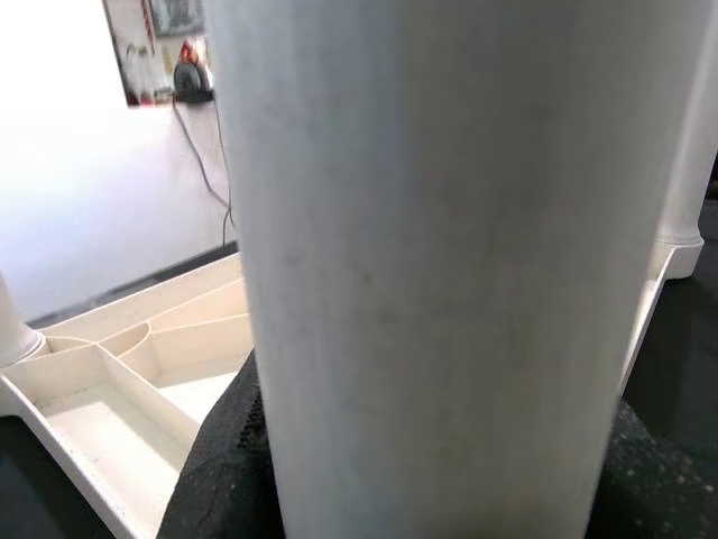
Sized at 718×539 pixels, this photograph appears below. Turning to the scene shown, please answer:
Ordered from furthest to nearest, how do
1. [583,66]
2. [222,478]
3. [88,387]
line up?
1. [88,387]
2. [222,478]
3. [583,66]

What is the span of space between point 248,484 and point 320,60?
5.3cm

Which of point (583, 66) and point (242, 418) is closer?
point (583, 66)

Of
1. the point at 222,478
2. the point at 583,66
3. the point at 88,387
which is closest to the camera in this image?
the point at 583,66

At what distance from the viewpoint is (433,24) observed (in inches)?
1.49

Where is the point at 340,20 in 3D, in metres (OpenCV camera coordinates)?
(-0.002, -0.021, 0.039)

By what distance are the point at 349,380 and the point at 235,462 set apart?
2.3cm

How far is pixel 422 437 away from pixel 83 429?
0.950 ft

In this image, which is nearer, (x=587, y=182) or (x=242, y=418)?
(x=587, y=182)

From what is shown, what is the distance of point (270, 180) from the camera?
0.047 metres

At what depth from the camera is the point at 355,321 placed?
0.049 metres

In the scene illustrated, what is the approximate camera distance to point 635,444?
0.064 m

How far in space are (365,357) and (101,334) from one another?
0.342 meters

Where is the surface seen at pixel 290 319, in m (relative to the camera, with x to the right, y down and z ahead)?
(-0.008, 0.006, 0.053)

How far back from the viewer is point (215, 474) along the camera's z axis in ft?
0.198

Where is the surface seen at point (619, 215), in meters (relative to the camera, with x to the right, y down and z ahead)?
(0.026, -0.005, 0.046)

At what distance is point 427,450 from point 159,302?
35.5cm

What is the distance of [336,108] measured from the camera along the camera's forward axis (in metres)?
0.041

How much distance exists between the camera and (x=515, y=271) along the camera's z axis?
4.6cm

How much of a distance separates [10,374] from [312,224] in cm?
32.9

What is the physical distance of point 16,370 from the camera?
28.6 cm

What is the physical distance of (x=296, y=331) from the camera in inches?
2.09
